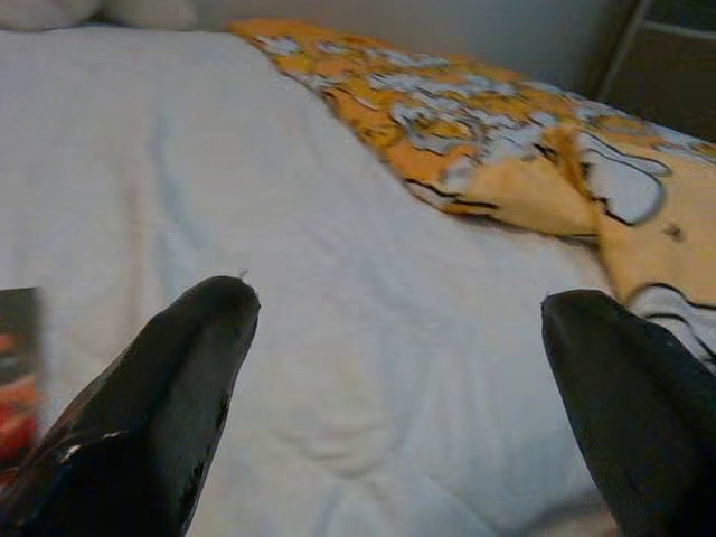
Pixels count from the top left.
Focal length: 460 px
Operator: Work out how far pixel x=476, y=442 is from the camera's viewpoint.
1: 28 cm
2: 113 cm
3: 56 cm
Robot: 1
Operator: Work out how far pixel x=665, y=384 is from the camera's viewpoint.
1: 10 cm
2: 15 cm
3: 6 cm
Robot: 3
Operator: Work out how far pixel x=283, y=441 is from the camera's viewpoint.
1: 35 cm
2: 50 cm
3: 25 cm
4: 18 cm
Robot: 3
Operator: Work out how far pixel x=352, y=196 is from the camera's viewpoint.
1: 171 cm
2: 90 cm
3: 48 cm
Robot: 3
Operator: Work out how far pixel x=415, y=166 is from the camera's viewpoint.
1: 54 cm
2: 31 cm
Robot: 1
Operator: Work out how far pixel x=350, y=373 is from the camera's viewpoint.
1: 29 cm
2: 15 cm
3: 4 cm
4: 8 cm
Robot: 1
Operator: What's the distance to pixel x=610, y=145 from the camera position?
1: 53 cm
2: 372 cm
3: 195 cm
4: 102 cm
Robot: 1
